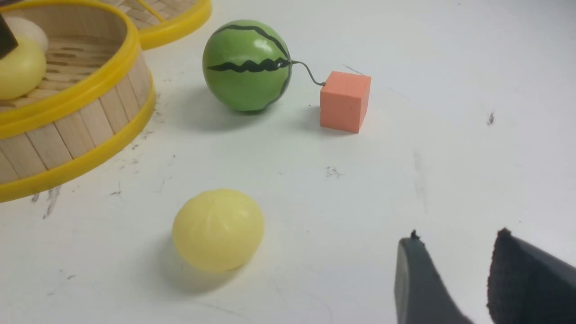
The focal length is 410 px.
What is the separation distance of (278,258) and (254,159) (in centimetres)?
9.7

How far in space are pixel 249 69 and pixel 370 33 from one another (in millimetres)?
216

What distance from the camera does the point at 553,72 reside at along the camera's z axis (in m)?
0.412

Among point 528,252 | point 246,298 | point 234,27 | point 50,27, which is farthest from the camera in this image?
point 50,27

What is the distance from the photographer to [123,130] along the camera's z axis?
0.336 metres

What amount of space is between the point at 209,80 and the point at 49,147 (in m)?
0.129

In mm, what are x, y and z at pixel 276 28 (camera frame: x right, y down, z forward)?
(-25, -173, 502)

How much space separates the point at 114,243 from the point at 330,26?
0.360m

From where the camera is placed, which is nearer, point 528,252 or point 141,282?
point 528,252

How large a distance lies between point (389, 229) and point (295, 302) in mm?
82

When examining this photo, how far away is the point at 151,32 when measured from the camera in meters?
0.464

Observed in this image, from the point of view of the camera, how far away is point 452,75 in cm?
41.2

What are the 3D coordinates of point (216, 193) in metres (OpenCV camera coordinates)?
(-0.049, 0.015, 0.250)

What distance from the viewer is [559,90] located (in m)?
0.388

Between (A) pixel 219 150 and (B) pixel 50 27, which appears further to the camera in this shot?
(B) pixel 50 27

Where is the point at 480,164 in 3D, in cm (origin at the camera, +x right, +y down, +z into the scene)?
(14.2, -0.4, 31.7)

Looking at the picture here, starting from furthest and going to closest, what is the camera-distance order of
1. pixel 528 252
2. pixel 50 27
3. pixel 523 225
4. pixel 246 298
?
pixel 50 27
pixel 523 225
pixel 246 298
pixel 528 252

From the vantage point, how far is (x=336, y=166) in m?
0.320

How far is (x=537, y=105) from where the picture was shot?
0.371 m

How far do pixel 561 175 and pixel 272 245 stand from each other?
0.223 metres

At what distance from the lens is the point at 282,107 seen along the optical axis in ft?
1.243

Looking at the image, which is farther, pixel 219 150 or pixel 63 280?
pixel 219 150

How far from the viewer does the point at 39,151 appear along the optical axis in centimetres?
29.0
